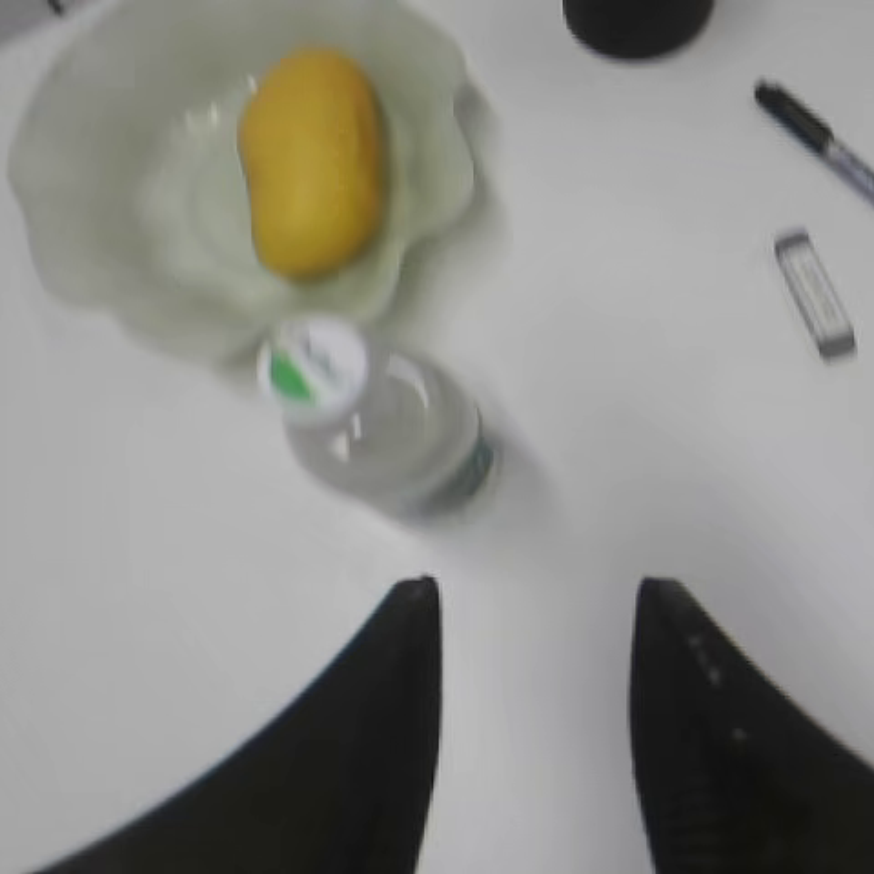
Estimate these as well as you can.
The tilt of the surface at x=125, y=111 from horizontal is 60°.
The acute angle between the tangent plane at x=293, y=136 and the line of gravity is 82°.
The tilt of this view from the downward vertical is 17°.
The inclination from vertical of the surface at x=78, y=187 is 34°.
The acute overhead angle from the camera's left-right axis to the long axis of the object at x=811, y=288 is 72°.
